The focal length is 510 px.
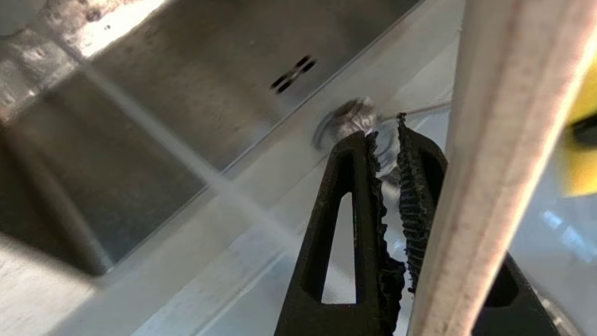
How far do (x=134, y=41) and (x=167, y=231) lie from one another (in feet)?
0.676

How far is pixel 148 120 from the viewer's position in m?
0.500

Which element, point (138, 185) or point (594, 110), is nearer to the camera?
point (594, 110)

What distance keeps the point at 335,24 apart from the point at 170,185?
22.6 centimetres

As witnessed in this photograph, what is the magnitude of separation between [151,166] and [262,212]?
0.396 feet

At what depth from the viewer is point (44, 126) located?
1.662ft

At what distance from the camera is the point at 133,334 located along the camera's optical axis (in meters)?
0.509

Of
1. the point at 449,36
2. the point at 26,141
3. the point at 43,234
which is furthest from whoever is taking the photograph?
the point at 449,36

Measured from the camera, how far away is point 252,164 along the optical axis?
47.4 cm

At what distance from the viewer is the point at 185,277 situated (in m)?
0.513

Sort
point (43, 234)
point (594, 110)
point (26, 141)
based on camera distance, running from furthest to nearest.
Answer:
point (26, 141)
point (43, 234)
point (594, 110)

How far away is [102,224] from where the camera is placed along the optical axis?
18.19 inches

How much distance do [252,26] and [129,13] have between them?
4.89 inches

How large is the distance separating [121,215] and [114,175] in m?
0.041

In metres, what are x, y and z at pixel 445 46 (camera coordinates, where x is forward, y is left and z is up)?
(0.590, -0.174, 0.144)

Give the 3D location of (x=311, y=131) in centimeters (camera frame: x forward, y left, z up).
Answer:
(49.8, -1.4, 3.5)

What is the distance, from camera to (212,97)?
19.69 inches

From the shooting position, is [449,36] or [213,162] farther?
[449,36]

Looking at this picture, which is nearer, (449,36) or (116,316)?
(116,316)

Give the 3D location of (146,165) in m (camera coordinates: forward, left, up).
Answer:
(0.483, 0.140, 0.003)

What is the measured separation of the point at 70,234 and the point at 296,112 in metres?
0.224

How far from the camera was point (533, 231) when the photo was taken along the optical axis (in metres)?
0.495

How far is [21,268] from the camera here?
34.2cm
